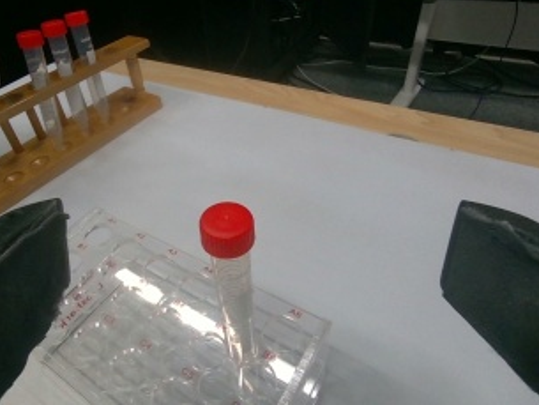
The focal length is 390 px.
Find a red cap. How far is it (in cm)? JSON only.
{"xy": [227, 221], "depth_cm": 14.4}
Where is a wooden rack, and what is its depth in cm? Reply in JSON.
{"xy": [0, 179], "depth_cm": 37.6}
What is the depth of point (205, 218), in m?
0.15
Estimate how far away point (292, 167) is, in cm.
36.7
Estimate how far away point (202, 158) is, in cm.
39.4
